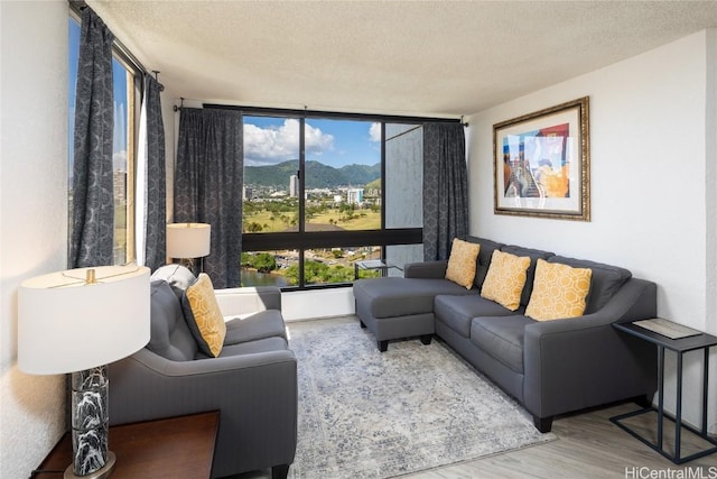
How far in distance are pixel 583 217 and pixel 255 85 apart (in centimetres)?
306

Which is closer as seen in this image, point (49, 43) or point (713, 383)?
point (49, 43)

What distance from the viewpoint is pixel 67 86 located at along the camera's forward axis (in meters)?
1.70

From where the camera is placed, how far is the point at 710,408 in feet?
7.50

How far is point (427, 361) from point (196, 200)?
9.11ft

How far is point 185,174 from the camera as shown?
12.5 ft

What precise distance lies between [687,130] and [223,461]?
3258 mm

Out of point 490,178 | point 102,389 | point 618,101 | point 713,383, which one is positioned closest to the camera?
point 102,389

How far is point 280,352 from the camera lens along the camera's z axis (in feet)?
6.08

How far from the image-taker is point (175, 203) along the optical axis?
378 cm

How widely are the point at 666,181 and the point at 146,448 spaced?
3.29 metres

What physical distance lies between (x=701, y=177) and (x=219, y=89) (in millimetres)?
3753

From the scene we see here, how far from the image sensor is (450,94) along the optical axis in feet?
12.2

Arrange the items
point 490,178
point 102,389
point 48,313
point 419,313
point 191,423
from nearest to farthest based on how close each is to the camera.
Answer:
point 48,313 < point 102,389 < point 191,423 < point 419,313 < point 490,178

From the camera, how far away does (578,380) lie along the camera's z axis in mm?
2324

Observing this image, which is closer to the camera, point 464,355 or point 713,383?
point 713,383

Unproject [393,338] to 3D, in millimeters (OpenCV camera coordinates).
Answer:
(331, 926, 3504)

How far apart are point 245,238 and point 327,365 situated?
5.85ft

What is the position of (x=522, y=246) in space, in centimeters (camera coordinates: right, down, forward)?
(171, 7, 388)

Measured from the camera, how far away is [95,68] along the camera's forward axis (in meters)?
1.83

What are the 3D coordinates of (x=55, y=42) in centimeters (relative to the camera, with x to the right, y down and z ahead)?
(-129, -84, 159)

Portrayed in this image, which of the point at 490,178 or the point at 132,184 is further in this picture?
the point at 490,178

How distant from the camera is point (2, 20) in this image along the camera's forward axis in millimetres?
1240
